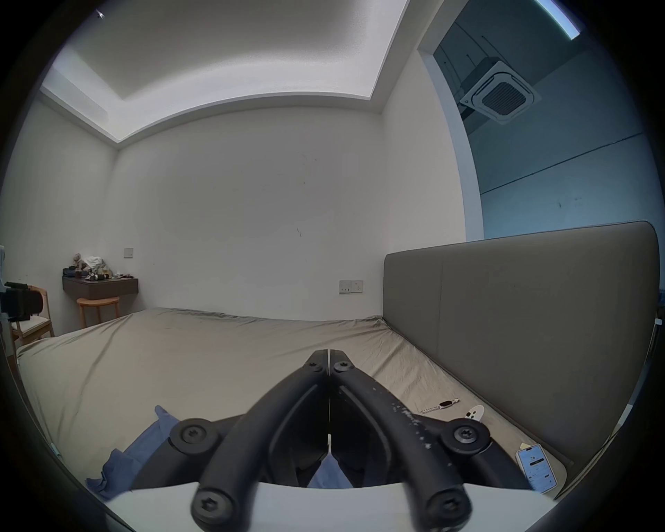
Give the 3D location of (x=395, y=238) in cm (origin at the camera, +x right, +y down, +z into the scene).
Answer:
(45.5, -20.6, 137.8)

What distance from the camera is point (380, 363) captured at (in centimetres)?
74.6

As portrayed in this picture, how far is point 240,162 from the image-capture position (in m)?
1.356

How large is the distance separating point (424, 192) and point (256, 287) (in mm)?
1280

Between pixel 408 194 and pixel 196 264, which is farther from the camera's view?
pixel 196 264

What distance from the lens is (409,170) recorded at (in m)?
1.103

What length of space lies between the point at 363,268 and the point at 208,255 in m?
1.204

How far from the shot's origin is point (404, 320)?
1035 mm

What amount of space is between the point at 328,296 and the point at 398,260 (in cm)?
57.1

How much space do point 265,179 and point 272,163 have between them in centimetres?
15.0

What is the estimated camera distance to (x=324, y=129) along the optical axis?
4.650ft

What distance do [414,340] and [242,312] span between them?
1197 mm

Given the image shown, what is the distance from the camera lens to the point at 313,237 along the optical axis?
141.3 centimetres

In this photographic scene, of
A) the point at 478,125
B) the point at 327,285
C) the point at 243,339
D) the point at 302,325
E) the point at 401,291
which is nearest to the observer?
the point at 243,339

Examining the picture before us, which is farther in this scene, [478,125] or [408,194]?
[478,125]

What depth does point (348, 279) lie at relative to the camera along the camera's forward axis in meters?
1.436

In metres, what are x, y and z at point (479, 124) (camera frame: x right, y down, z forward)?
(4.023, -3.886, 3.413)

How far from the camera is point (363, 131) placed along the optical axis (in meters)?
1.449

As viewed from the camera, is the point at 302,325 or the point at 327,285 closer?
the point at 302,325

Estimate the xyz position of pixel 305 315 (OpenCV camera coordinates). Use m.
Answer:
(-0.199, 0.361, 1.407)

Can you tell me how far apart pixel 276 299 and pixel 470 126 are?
628.8 cm

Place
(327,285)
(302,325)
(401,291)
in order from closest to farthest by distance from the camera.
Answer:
(401,291), (302,325), (327,285)

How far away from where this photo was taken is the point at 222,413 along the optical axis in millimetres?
385
